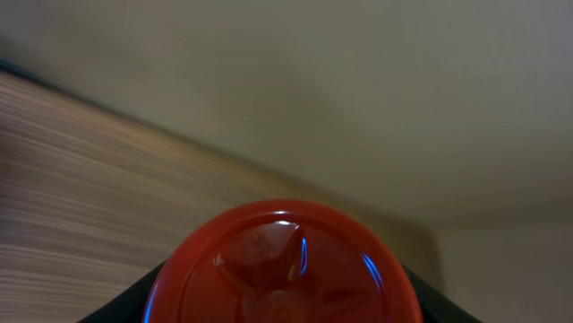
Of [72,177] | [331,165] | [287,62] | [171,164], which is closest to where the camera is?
[287,62]

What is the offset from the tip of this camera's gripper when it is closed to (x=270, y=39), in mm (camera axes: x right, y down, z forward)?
(-7, -101, 62)

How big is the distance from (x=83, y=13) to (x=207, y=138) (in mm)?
128

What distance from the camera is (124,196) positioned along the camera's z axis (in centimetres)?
21.3

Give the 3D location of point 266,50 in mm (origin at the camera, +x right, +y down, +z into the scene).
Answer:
(-10, -62, 164)

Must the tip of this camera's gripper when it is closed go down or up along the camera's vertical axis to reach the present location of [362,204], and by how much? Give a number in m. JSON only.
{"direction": "down", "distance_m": 0.025}

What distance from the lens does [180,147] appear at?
255 millimetres

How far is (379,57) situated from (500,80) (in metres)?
0.08

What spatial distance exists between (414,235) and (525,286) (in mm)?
196

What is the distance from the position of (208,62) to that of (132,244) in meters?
0.14

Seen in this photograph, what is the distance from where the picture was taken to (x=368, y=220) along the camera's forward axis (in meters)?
0.44

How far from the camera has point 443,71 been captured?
0.579ft

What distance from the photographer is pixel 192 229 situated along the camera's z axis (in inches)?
9.50

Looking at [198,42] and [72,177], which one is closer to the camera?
[198,42]

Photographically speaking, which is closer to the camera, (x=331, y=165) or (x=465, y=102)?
(x=465, y=102)

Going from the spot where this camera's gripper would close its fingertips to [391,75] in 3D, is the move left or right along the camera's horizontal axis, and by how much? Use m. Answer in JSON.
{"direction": "right", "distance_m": 0.067}

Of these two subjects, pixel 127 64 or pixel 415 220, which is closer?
pixel 127 64

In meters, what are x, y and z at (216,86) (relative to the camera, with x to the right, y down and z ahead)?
(-0.044, -0.049, 0.191)

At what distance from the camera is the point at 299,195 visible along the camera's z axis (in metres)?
0.34

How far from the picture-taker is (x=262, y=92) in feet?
0.64

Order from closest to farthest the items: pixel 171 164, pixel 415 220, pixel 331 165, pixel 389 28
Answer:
pixel 389 28 → pixel 171 164 → pixel 331 165 → pixel 415 220

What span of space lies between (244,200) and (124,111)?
0.431 ft

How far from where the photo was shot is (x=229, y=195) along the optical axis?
277 mm

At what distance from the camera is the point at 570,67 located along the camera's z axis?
0.17 meters

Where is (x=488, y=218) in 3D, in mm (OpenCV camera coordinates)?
(324, 91, 455)

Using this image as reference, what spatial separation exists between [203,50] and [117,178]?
0.12 meters

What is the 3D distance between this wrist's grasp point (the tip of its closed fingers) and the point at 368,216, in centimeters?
37.2
